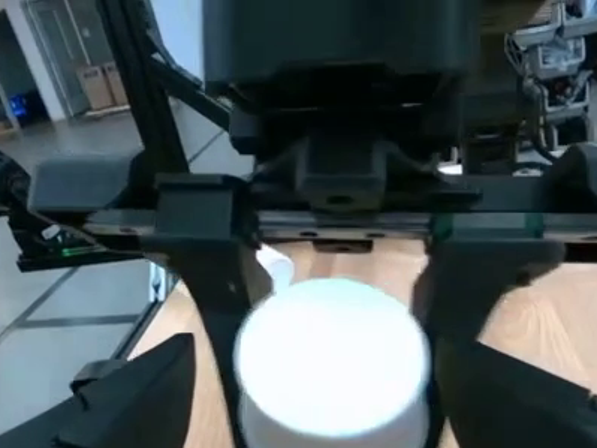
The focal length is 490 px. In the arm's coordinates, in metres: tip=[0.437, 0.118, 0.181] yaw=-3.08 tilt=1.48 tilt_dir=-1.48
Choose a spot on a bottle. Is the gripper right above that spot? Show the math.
Bottle: pixel (332, 357)
Where the gripper would land: (314, 352)
Gap right in the image ≈ 0.004 m
Gap up in the image ≈ -0.013 m
Image right, in the arm's axes = (cos(yaw), sin(yaw)) = (cos(-3.08), sin(-3.08)) = (-0.998, -0.062)
Image up, in the arm's axes = (-sin(yaw), cos(yaw)) = (0.062, -0.998)
Move = gap right · image right + gap up · image up = 0.004 · (-0.998, -0.062) + (-0.013) · (0.062, -0.998) = (-0.005, 0.013) m
New position = tip + move = (0.437, 0.118) + (-0.005, 0.013) = (0.432, 0.131) m
Distance to move = √((-0.005)² + 0.013²) = 0.014 m
Lined up (within 0.02 m)? 0.014 < 0.02, so yes
